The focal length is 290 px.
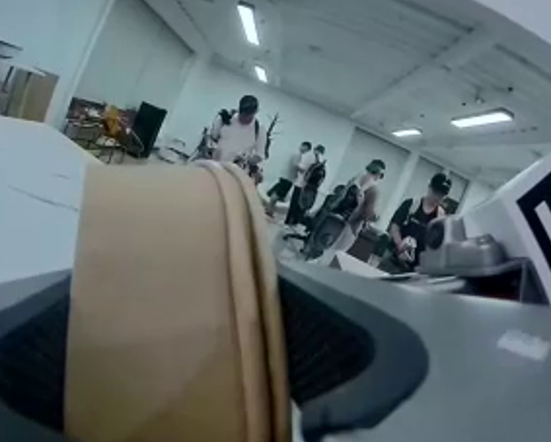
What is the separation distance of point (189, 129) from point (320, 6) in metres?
3.332

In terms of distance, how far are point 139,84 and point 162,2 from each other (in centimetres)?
145.6

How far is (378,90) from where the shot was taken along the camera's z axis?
15.458 feet

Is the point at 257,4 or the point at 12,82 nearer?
the point at 12,82

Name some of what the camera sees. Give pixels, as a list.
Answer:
- container [152,294]

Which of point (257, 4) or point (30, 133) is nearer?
point (30, 133)

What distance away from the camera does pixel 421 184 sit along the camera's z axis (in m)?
5.971

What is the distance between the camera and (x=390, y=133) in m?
5.713

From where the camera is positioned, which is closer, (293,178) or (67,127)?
(67,127)

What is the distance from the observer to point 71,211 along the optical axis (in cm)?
37.2

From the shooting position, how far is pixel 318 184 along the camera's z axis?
5.381m

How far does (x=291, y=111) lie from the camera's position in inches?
209.09

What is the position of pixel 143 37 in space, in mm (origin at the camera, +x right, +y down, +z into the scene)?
(-1923, -2792, 3597)

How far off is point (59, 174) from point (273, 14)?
3775mm

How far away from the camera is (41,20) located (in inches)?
69.38

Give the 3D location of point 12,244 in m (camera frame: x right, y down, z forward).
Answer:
(-0.273, 0.046, 0.244)

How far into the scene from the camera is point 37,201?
33.5 centimetres

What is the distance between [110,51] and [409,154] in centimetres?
566.0
